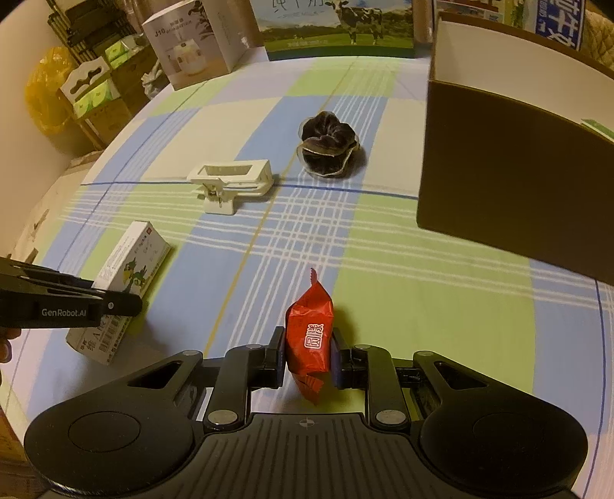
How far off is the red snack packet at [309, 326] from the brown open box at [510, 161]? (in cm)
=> 14.0 cm.
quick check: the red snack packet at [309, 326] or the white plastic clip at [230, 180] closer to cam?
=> The red snack packet.
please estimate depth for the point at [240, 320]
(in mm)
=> 199 mm.
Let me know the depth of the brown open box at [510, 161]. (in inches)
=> 4.7 in.
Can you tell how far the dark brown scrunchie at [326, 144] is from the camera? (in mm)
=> 229 mm.
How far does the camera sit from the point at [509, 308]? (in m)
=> 0.159 m.
